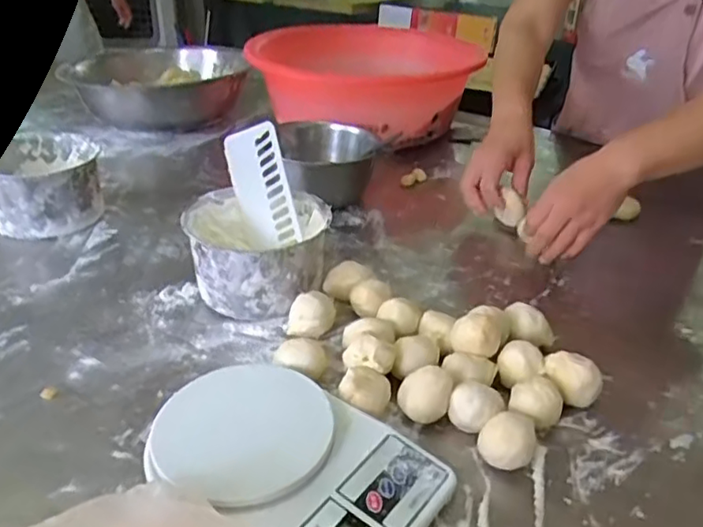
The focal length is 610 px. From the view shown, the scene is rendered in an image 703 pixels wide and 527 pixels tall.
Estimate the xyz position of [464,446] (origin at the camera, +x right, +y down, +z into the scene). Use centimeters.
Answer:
(9.2, 14.9, 50.0)

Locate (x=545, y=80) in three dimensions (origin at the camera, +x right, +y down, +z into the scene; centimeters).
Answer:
(43.7, -41.3, 137.8)

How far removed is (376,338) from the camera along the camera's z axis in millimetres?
537

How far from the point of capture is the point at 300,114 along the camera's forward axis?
3.665 ft

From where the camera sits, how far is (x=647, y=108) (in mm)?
1049

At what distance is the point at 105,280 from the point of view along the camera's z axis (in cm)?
70.2

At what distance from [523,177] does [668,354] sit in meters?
0.298

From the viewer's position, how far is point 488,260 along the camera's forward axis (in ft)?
2.460

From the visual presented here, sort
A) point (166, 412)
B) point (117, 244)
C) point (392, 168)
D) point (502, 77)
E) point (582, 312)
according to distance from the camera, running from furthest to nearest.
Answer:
point (392, 168)
point (502, 77)
point (117, 244)
point (582, 312)
point (166, 412)

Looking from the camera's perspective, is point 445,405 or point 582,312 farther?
point 582,312

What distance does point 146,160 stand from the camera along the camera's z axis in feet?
3.418

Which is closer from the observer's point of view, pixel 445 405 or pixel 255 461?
pixel 255 461

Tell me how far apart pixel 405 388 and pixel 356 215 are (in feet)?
1.292

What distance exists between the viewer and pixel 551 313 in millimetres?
653

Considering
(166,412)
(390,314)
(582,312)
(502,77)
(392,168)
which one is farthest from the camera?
(392,168)

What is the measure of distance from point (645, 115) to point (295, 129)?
621mm

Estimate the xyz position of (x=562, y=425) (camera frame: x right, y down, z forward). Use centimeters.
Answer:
(18.1, 13.9, 52.3)

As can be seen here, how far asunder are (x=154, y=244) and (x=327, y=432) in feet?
1.361

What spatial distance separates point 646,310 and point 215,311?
1.581ft

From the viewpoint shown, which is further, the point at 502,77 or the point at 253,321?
the point at 502,77

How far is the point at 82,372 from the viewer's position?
1.861 feet

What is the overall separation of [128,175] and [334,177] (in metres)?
0.408

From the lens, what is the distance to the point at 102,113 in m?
1.121
